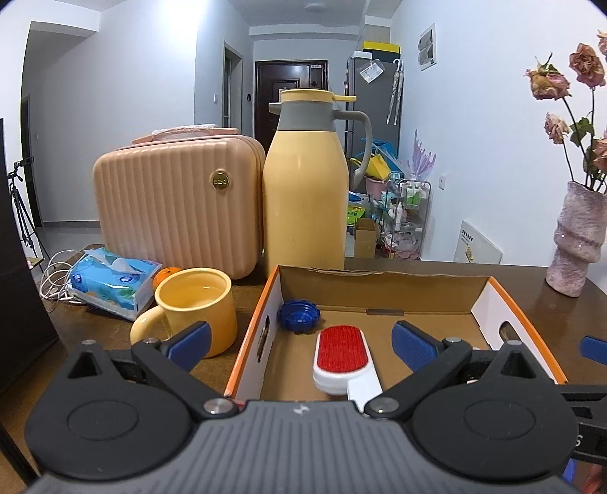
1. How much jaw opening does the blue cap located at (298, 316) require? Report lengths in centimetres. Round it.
5
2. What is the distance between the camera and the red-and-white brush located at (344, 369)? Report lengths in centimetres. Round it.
23
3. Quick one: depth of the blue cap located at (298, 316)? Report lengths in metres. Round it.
0.37
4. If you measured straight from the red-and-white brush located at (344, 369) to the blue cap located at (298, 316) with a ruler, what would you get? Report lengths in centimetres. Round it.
15
